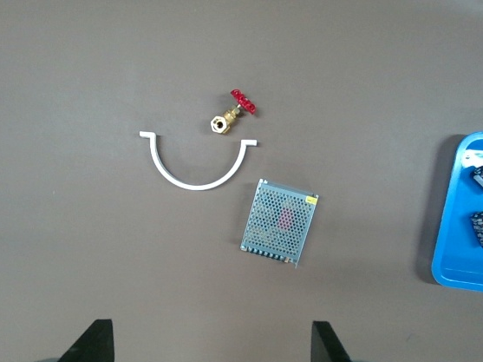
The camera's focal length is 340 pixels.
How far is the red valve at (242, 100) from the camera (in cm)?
54.4
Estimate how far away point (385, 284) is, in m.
0.608
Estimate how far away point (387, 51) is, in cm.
55.5
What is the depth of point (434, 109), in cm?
56.5
